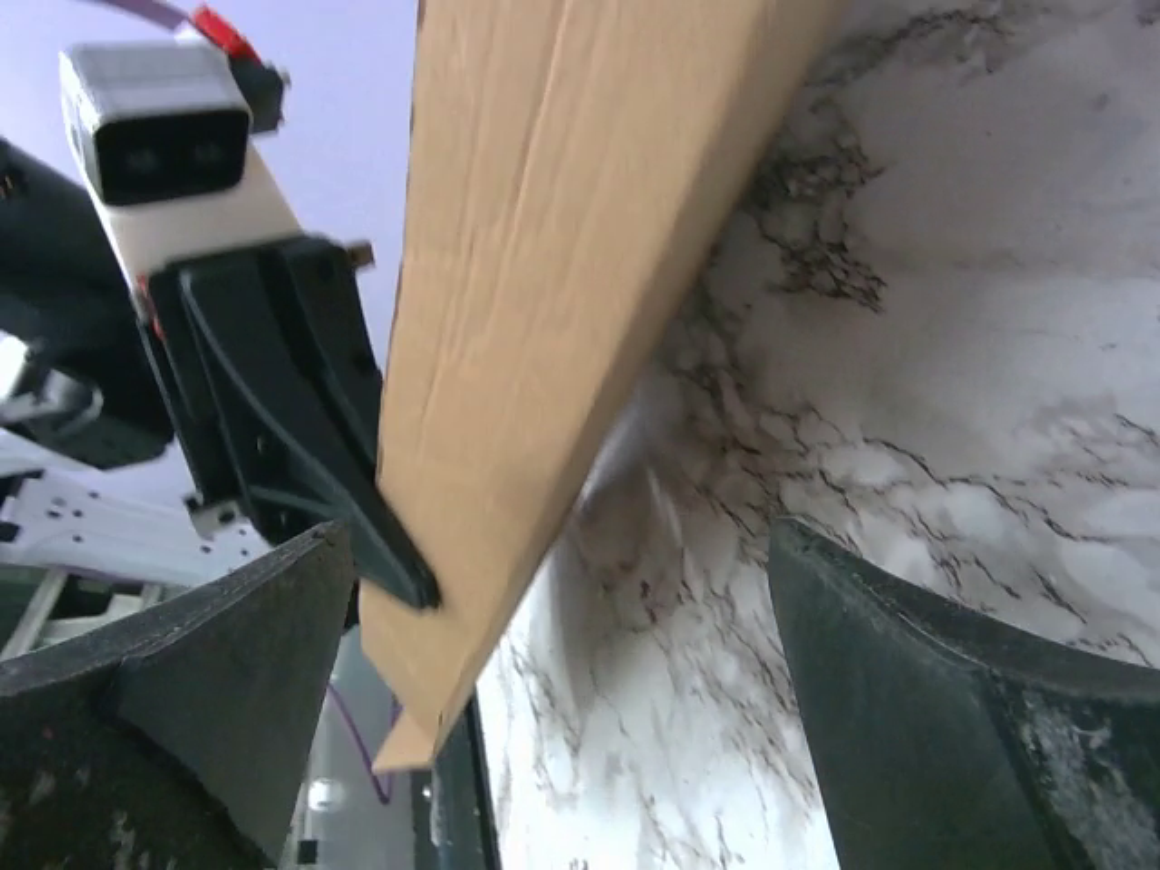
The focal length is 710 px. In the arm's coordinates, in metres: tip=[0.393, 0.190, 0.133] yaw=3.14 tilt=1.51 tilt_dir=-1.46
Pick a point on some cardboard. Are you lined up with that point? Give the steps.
Cardboard: pixel (533, 245)
Spot straight below the gripper: (943, 619)
Gap right in the image ≈ 0.024 m (as if seen from straight overhead; perspective puts the point's pixel left of the landing spot)
Gap up in the image ≈ 0.054 m
Image right, in the arm's axes = (cos(yaw), sin(yaw)) = (cos(3.14), sin(3.14)) = (-1.000, 0.002)
Image up, in the arm's axes = (-sin(yaw), cos(yaw)) = (-0.002, -1.000)
Move = gap right × image right + gap up × image up = 0.024 × (-1.000, 0.002) + 0.054 × (-0.002, -1.000) = (-0.024, -0.054) m
Goal = tip + move = (0.393, 0.190) + (-0.024, -0.054) = (0.369, 0.136) m
Length of the move = √((-0.024)² + (-0.054)²) = 0.059 m
Lined up (within 0.02 m)? 0.059 ≥ 0.02, so no
